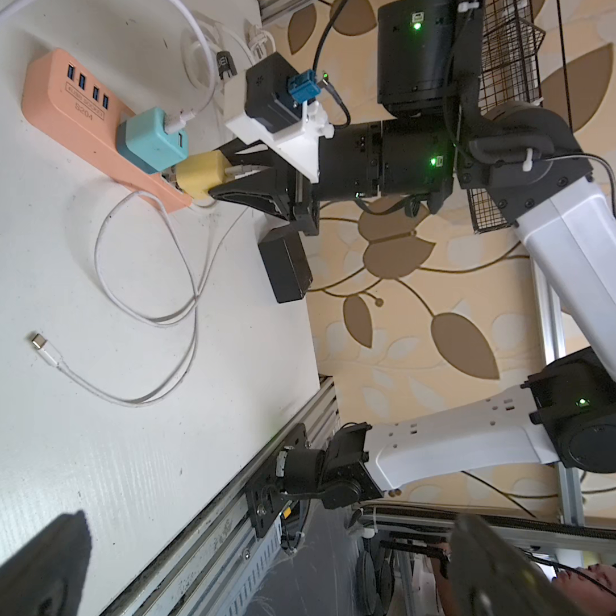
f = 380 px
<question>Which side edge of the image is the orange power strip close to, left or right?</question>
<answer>left</answer>
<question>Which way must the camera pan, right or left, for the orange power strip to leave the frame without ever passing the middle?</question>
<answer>right</answer>
